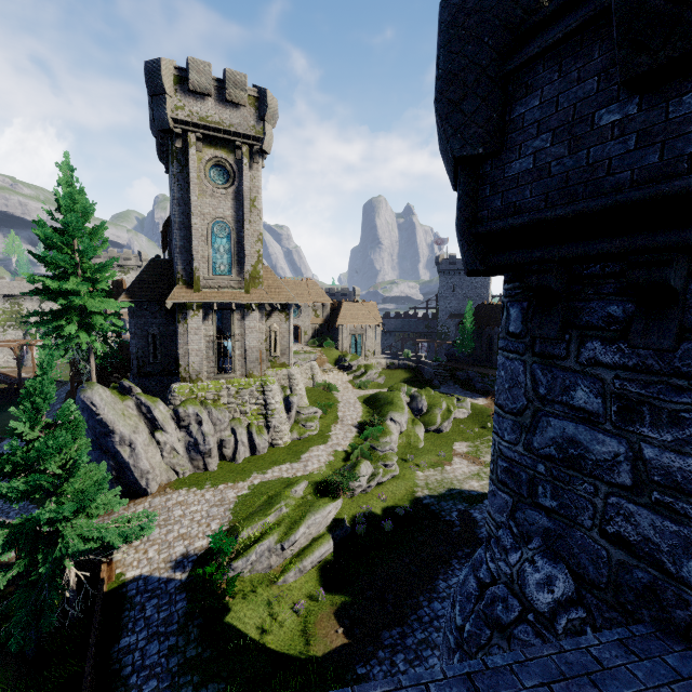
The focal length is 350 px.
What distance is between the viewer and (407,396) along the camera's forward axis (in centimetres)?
3747

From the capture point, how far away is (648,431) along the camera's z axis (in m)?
3.32

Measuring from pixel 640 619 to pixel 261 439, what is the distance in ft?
77.1

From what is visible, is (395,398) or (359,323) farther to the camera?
(359,323)

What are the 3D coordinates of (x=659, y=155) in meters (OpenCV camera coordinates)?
(2.51, -1.53, 2.78)

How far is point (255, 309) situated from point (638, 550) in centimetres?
2452

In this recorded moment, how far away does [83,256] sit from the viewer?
1919cm

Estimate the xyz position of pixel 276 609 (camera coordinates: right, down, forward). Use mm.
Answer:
(-2932, 11069, 14547)

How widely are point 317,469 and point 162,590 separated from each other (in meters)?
10.6

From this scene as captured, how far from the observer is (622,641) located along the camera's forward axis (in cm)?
312

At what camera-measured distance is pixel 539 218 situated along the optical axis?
3619 mm

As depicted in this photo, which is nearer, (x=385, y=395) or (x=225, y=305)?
(x=225, y=305)

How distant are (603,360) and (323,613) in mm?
16555

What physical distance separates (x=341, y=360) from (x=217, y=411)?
929 inches

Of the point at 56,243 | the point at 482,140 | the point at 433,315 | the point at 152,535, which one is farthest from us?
the point at 433,315

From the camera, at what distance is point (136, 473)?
781 inches

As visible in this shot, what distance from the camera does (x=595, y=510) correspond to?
3771 millimetres

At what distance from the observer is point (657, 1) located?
2.42m

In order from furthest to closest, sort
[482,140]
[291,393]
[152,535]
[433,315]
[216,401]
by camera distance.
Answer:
[433,315] > [291,393] > [216,401] > [152,535] > [482,140]

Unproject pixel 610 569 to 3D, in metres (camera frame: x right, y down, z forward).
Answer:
(2.80, 2.37, 3.67)

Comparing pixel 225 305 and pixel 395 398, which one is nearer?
pixel 225 305

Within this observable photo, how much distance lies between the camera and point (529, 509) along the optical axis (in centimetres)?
447

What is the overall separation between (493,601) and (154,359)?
87.3ft
